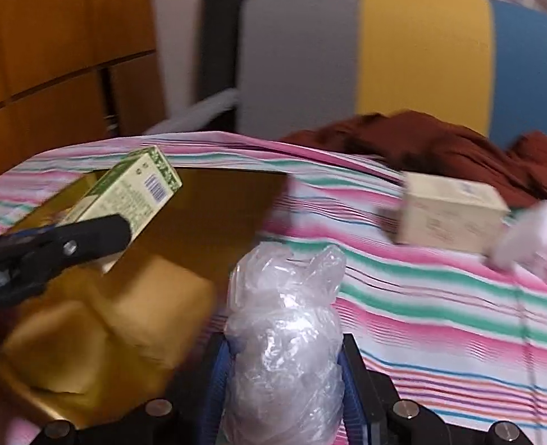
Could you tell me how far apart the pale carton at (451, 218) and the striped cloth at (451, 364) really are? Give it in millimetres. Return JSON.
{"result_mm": 136}

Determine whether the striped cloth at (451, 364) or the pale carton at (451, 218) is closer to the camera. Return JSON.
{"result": "striped cloth"}

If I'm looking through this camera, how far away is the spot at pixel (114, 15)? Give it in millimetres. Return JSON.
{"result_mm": 1043}

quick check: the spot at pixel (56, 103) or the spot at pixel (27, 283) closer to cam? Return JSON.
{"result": "spot at pixel (27, 283)"}

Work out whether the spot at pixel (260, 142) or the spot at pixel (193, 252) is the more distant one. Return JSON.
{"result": "spot at pixel (260, 142)"}

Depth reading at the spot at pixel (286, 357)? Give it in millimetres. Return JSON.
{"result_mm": 92}

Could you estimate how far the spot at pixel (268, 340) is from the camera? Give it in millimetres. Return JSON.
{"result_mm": 95}

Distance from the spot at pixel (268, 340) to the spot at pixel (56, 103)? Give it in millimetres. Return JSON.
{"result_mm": 1157}

